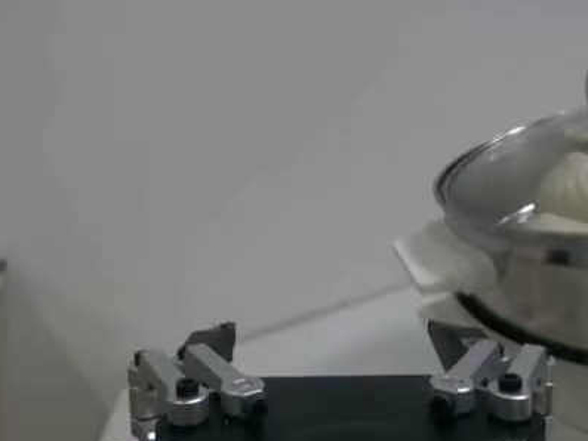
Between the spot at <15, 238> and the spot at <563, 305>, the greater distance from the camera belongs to the spot at <15, 238>.
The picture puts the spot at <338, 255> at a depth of 68.6cm.
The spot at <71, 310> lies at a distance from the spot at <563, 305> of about 63.1cm.
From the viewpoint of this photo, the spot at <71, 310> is 68.2cm away.
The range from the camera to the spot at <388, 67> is 62.3cm.
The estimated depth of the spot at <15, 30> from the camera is 58.8cm.
